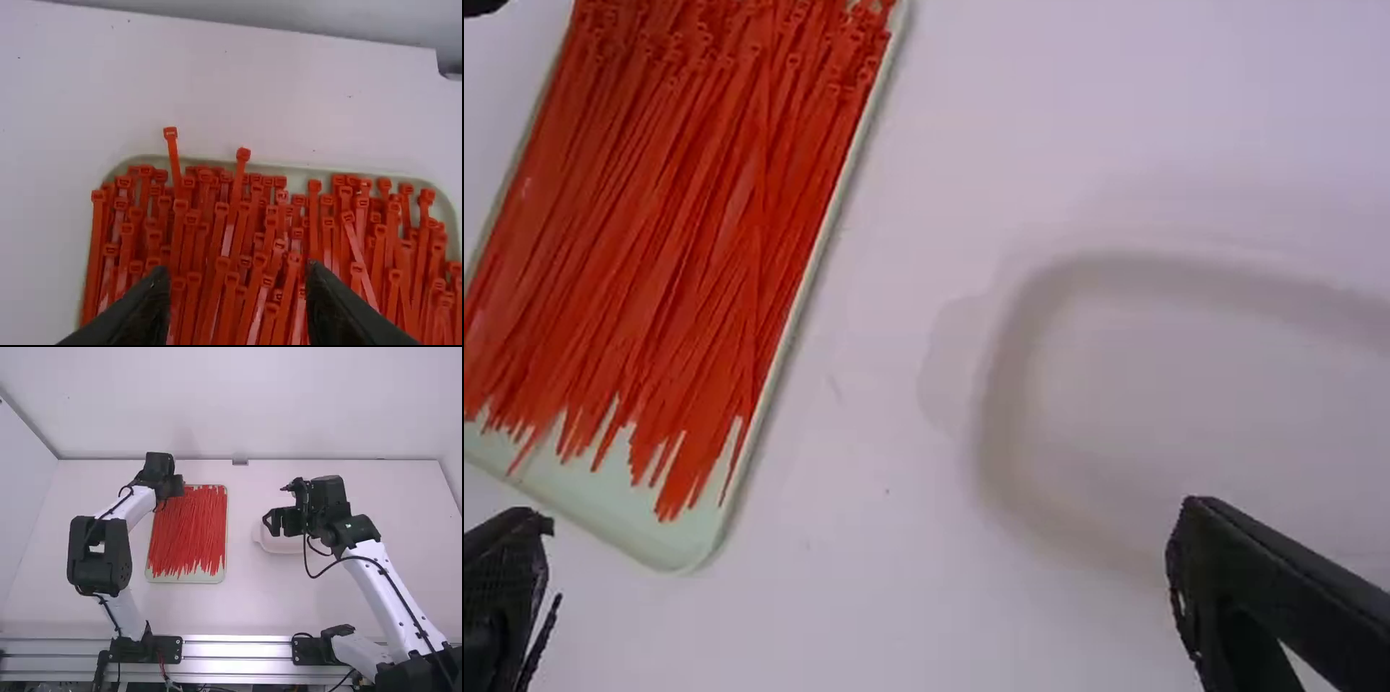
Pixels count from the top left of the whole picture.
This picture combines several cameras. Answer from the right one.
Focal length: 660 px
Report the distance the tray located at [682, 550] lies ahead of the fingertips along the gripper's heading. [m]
About 0.198 meters, forward only.
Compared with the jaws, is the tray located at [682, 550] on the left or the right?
I'm going with left.
